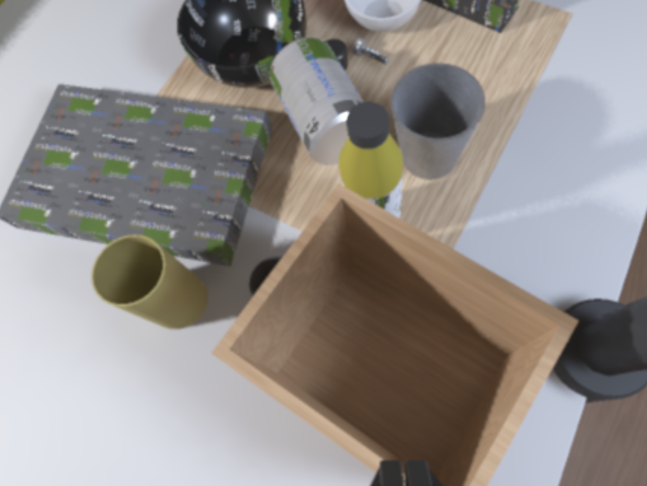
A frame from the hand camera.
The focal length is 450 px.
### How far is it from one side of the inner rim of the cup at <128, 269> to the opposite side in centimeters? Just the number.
6

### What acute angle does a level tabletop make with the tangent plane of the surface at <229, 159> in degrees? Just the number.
0

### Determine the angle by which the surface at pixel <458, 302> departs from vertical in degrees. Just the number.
0

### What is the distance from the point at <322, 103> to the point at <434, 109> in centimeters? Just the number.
12

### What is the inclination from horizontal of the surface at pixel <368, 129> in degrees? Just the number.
2

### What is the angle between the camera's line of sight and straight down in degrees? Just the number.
24

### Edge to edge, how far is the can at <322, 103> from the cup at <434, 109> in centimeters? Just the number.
2

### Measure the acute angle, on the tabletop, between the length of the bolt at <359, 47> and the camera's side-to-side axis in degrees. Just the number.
37

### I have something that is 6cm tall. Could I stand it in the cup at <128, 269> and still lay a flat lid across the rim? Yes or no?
Yes

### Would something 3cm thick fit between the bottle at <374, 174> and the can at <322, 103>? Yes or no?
Yes

